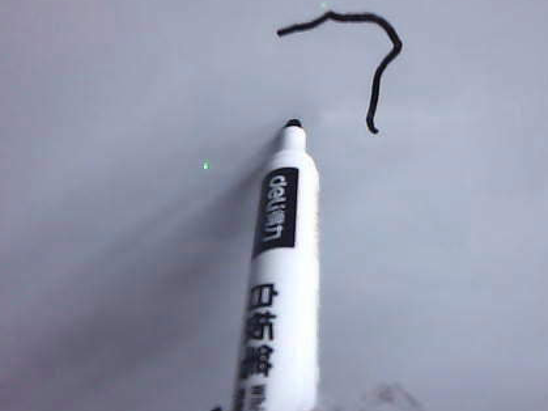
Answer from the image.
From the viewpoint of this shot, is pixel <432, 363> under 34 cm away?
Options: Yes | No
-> Yes
